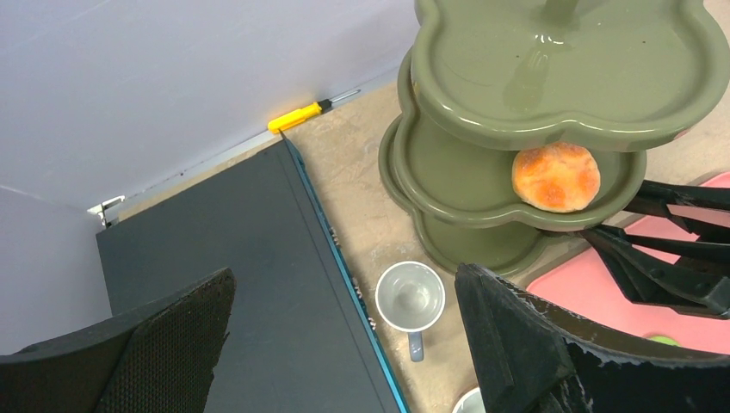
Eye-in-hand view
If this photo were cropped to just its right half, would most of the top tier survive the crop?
Yes
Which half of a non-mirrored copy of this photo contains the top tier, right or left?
Right
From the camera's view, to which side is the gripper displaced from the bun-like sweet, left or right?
Left
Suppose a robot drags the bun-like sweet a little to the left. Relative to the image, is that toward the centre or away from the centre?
Toward the centre
